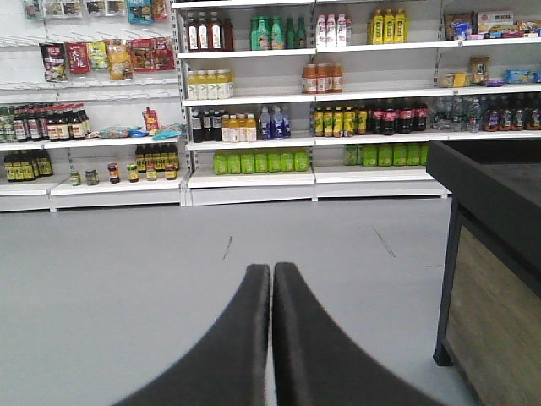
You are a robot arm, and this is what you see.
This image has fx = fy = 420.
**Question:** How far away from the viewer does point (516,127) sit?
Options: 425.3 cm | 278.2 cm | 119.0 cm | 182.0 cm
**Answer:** 278.2 cm

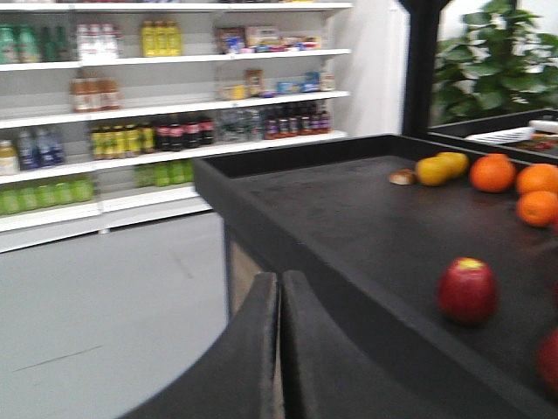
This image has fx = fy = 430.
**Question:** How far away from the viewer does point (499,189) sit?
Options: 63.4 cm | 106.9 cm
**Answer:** 106.9 cm

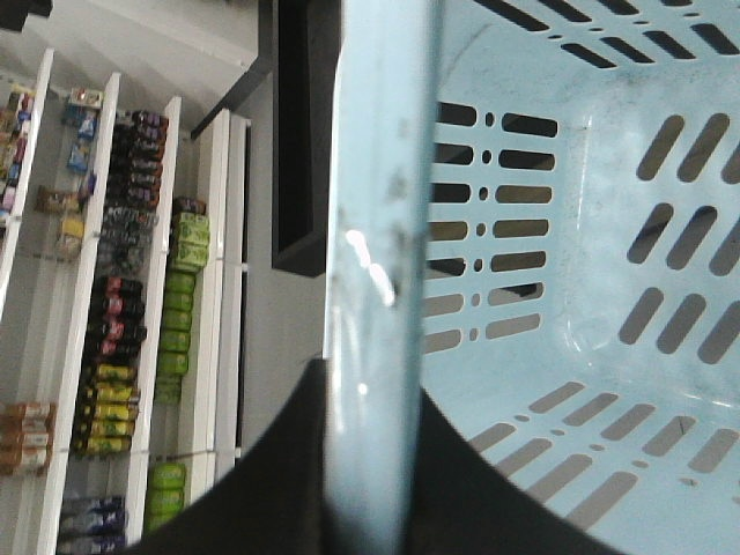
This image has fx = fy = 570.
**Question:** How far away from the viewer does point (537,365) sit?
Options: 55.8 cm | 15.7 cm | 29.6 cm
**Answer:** 29.6 cm

